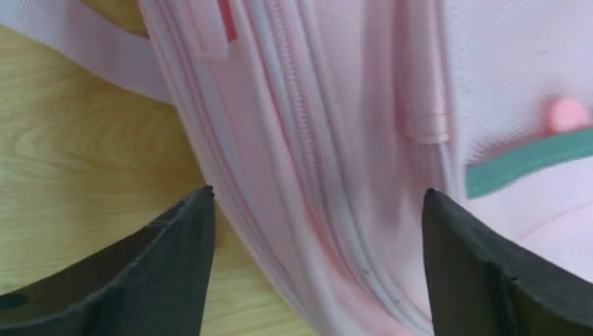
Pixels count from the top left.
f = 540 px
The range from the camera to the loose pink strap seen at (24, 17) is 9 inches.
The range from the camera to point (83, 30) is 9 inches.
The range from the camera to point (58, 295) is 3 inches.
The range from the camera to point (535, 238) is 7 inches.
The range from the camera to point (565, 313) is 3 inches.
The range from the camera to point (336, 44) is 6 inches.
